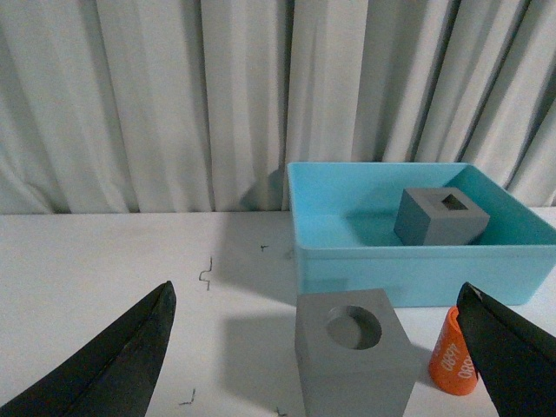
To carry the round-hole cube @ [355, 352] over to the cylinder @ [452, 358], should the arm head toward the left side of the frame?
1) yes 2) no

2

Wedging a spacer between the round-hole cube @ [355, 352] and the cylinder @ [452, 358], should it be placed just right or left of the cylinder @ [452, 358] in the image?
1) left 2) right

1

